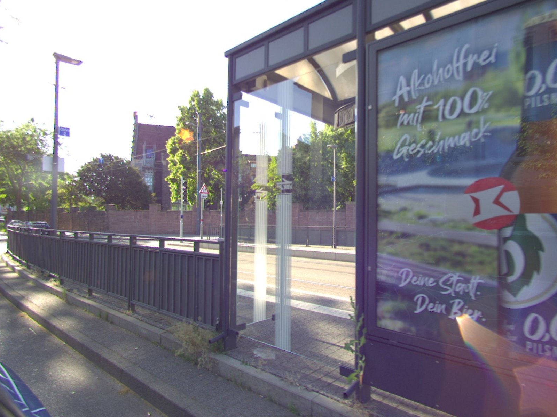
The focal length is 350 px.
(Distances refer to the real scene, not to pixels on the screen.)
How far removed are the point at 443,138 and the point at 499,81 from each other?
37 centimetres

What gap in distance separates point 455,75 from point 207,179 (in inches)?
1509

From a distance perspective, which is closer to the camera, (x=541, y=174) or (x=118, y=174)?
(x=541, y=174)

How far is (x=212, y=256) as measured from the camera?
49.6ft

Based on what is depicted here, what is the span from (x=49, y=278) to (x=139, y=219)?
85.7 ft

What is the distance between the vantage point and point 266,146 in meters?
3.35

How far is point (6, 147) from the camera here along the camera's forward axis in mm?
35605

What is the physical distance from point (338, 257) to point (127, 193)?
3802cm

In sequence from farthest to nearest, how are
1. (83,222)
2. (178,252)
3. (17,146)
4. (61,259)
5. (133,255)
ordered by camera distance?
(17,146) → (83,222) → (178,252) → (133,255) → (61,259)

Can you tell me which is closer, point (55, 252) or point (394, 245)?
point (55, 252)

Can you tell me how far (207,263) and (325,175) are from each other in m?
18.8

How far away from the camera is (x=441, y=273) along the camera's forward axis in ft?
33.1

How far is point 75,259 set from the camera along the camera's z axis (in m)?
5.85

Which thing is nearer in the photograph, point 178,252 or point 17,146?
point 178,252

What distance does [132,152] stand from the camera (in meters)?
59.0

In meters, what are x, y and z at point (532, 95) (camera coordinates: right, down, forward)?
(1.24, -0.53, 1.66)

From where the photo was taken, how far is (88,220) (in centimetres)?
3573

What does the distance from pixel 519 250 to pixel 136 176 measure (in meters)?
46.8

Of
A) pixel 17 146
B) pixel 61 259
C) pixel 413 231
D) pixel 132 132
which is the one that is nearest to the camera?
pixel 413 231

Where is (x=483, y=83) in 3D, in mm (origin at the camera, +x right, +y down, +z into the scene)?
(1089, -643, 1821)

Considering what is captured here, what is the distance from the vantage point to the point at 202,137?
36.0m

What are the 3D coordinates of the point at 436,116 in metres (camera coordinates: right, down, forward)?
(0.91, -0.52, 1.98)

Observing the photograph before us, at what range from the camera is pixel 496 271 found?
943cm
